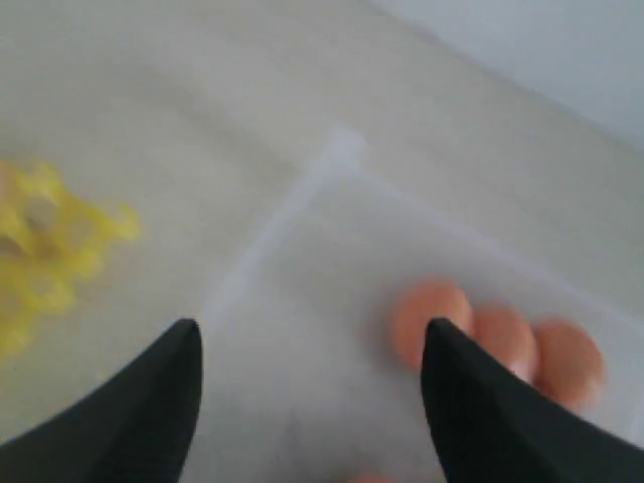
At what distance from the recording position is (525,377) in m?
0.277

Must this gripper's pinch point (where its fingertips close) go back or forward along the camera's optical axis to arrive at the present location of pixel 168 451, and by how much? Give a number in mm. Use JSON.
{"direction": "back", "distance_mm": 26}

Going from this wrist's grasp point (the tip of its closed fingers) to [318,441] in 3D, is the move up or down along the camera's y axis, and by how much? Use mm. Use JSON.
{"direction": "down", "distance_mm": 90}

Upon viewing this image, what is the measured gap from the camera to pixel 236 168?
0.342m

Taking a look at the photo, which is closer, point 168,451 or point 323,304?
point 168,451

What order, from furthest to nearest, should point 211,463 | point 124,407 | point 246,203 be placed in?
point 246,203 > point 211,463 > point 124,407

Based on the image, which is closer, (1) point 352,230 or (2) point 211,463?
(2) point 211,463

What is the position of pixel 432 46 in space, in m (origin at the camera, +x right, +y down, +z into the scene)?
(0.097, -0.153, 0.435)

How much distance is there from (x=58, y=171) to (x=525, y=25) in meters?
0.345

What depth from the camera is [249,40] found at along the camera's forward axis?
39.7 cm

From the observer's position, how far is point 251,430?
0.274 meters

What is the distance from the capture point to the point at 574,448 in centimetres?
6.7

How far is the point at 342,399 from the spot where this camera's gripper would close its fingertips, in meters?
0.186

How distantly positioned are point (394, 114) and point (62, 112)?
0.240 m

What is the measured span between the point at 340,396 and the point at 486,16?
0.301 meters

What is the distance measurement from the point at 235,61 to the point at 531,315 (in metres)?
0.286

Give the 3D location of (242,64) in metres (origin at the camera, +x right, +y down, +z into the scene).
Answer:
(-0.061, -0.121, 0.384)

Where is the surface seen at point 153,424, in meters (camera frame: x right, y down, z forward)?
(-0.029, 0.035, 0.086)

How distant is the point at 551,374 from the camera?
0.933ft

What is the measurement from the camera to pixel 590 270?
1.224 ft

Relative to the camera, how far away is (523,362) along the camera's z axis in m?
0.279

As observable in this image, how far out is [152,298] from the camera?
29.2cm

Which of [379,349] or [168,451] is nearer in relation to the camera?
[168,451]

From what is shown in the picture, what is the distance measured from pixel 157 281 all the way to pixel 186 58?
0.176 metres

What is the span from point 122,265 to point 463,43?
1.046ft

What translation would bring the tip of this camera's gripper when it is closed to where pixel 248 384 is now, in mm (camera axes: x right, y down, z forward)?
(-41, 61, 163)

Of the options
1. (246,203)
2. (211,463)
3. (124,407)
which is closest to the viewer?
(124,407)
